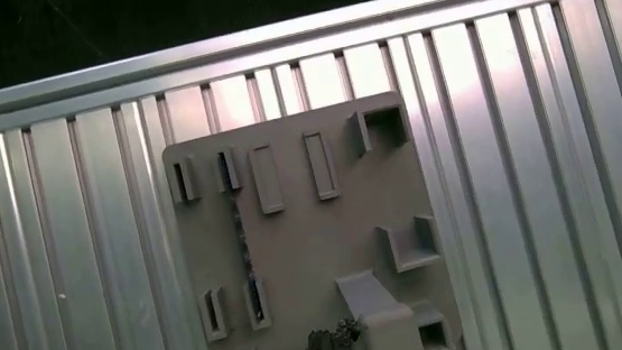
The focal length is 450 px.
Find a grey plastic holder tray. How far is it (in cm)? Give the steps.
Position in the image: (324, 183)
Endpoints: (193, 279), (433, 219)
Span in pixels = sqrt((433 - 193)^2 + (279 - 219)^2) = 247 px
Real span ≈ 19.8 cm
Distance = focal length * real span / span in pixels = 450 * 19.8 / 247 = 36.1 cm
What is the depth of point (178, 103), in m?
0.380
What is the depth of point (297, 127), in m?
0.373
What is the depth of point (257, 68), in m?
0.383
